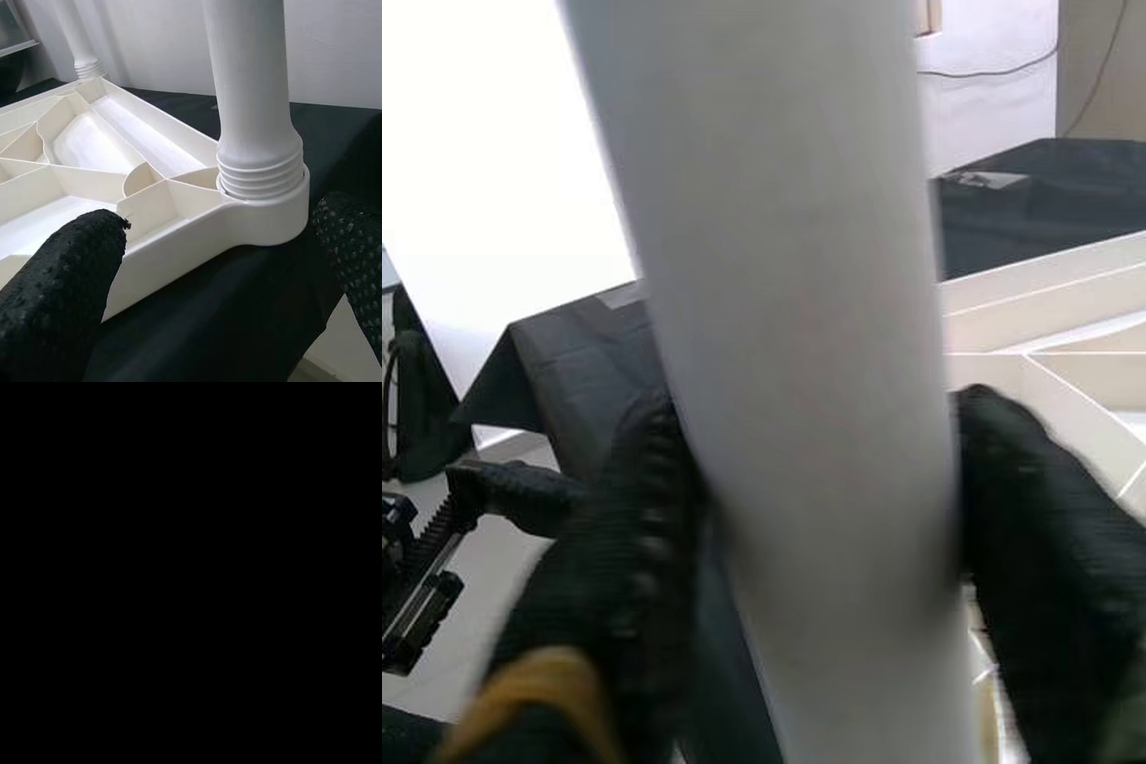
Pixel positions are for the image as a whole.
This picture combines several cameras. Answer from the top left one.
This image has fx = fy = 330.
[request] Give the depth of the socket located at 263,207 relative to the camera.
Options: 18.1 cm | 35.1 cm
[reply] 18.1 cm
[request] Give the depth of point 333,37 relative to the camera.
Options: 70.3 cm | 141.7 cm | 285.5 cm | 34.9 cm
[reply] 34.9 cm
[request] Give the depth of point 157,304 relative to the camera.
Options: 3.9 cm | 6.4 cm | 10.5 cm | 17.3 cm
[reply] 17.3 cm
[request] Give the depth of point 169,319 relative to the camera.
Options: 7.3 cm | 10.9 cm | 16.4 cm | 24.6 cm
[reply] 16.4 cm
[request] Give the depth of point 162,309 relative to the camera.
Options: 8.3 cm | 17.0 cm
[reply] 17.0 cm
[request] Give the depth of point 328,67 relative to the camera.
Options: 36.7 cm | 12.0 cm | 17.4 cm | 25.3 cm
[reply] 36.7 cm
